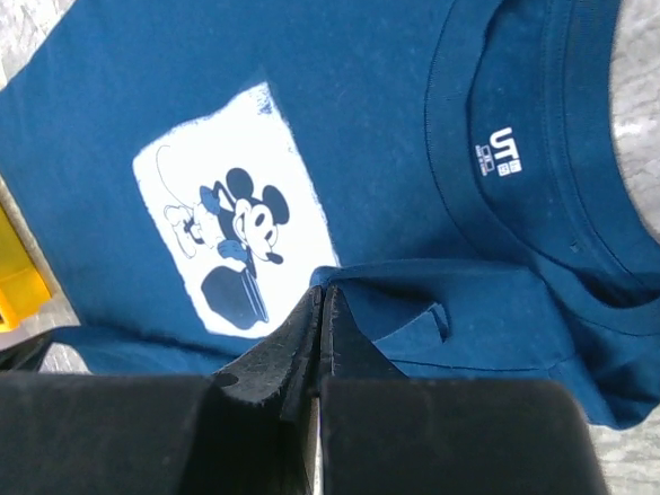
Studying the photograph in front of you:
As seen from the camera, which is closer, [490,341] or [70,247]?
[490,341]

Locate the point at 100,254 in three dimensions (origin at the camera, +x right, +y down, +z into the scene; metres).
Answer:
(-0.245, 0.007, 0.478)

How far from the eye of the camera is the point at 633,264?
19.8 centimetres

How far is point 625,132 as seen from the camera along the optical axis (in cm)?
18.3

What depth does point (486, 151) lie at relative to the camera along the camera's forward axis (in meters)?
0.217

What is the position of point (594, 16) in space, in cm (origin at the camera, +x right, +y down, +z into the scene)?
(10.6, -9.3, 17.2)

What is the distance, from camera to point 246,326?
0.386m

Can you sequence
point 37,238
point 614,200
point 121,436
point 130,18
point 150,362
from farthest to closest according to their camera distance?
point 37,238
point 150,362
point 130,18
point 614,200
point 121,436

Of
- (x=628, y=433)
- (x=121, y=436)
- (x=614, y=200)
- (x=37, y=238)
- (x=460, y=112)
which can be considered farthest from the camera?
(x=37, y=238)

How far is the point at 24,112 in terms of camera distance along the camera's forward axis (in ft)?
1.477

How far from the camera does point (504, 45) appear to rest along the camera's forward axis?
19.3cm

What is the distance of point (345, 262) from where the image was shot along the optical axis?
0.296 metres

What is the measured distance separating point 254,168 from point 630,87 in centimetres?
21.9

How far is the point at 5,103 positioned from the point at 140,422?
566 mm

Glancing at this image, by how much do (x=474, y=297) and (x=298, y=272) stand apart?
0.132m

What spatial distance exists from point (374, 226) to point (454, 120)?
81 millimetres

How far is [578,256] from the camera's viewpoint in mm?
211

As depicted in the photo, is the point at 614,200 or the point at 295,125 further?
the point at 295,125

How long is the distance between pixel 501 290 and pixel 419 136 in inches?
3.63

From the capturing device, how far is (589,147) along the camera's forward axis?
19.1cm

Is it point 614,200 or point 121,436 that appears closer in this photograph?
point 121,436

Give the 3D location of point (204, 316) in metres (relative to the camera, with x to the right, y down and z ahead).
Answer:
(-0.117, 0.064, 0.417)

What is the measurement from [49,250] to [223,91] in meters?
0.393
